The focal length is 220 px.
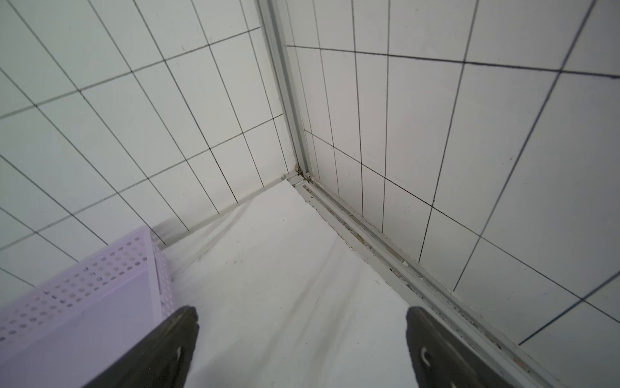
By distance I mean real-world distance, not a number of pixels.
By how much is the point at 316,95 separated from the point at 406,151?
0.202m

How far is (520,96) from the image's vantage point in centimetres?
16.9

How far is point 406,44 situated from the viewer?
0.221 m

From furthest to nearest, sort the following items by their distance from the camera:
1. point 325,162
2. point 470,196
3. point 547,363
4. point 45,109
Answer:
point 325,162, point 45,109, point 547,363, point 470,196

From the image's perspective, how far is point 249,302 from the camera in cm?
34.6

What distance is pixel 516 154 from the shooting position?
189 mm

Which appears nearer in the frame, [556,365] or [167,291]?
[556,365]

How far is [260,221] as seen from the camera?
468 mm

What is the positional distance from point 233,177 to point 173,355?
46.5 centimetres

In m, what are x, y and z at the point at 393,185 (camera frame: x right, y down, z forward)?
(0.130, -0.012, 0.348)

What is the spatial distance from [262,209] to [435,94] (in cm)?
38.4

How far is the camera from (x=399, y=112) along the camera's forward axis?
269 mm

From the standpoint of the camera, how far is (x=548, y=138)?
16.7cm

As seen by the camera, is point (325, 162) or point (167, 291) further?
point (325, 162)

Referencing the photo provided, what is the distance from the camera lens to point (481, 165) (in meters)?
0.217

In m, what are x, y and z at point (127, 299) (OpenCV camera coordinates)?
(-0.342, 0.184, 0.392)

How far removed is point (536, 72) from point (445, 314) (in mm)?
283

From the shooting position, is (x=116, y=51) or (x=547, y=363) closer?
(x=547, y=363)

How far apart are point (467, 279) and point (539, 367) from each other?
110 mm

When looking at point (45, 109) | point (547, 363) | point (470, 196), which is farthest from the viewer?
point (45, 109)

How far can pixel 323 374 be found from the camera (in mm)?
265

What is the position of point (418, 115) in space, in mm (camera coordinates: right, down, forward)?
(121, -82, 249)

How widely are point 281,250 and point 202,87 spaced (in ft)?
1.060
